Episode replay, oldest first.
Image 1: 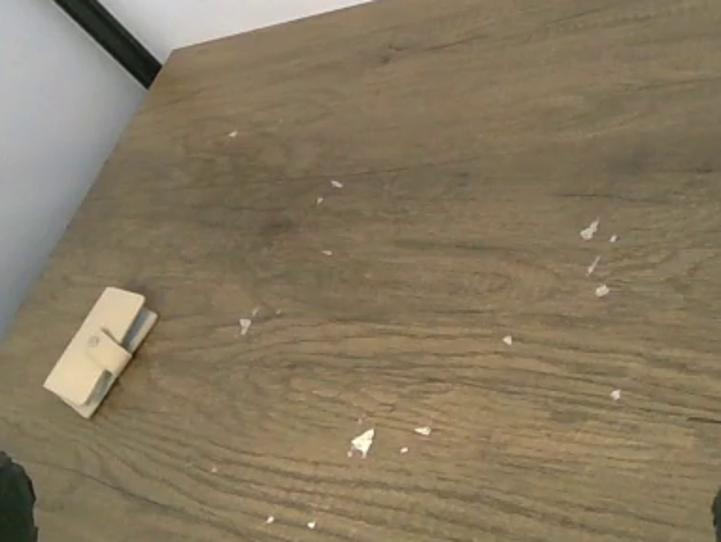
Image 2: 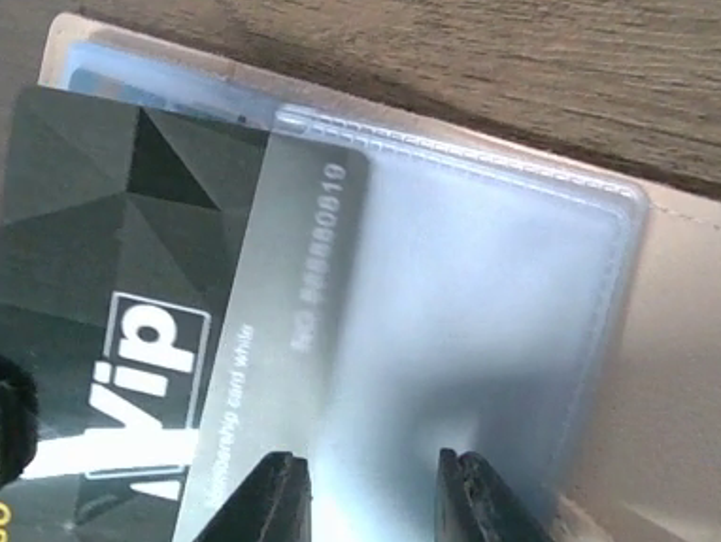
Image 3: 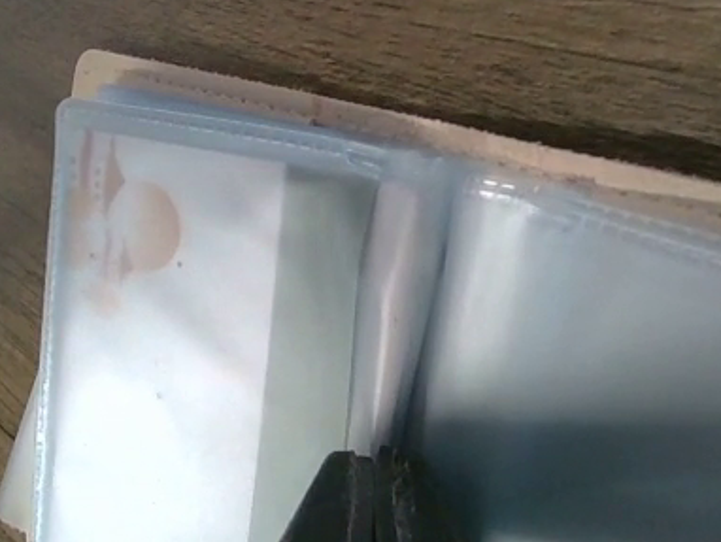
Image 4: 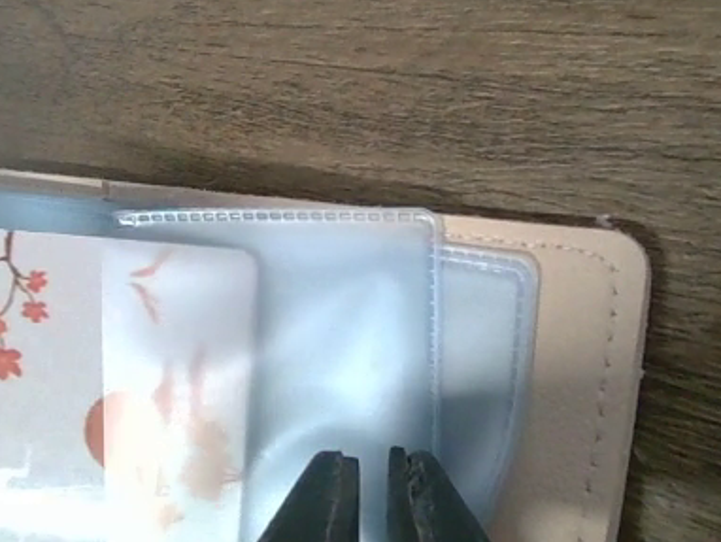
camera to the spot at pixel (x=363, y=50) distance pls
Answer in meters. Its depth is about 0.110 meters.
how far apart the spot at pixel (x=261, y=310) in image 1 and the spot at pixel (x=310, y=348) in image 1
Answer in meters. That's roughly 0.069 meters.
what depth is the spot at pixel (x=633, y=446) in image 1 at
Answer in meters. Its depth is about 0.380 meters.
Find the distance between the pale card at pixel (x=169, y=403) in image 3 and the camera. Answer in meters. That's 0.108 meters.
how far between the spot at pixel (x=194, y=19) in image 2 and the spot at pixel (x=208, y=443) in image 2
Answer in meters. approx 0.080 meters
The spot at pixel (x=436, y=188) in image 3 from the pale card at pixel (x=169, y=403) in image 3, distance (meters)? About 0.053 meters, straight-line.
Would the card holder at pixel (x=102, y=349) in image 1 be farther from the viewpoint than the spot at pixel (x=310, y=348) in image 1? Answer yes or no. yes
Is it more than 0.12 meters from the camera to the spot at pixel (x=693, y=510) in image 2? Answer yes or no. no
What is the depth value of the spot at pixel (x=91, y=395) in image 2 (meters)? 0.113 meters or so.
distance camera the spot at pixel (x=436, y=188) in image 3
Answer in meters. 0.083 meters or so.
